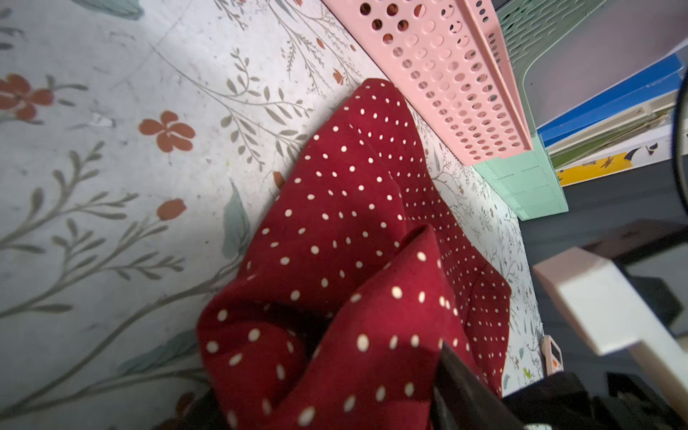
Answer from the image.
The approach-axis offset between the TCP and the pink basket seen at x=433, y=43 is 7.2 in.
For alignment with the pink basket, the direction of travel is right.
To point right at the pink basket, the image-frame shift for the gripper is up.
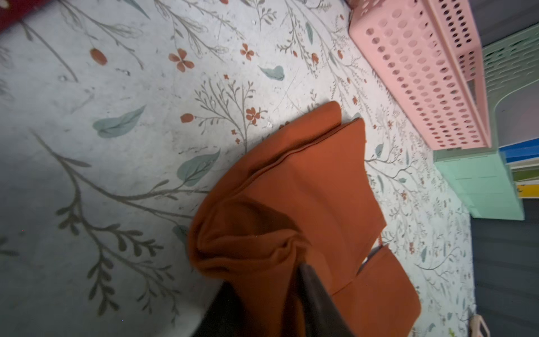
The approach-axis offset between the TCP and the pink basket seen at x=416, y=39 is 8.1 in.
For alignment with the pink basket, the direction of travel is right.
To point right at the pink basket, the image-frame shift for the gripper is up.
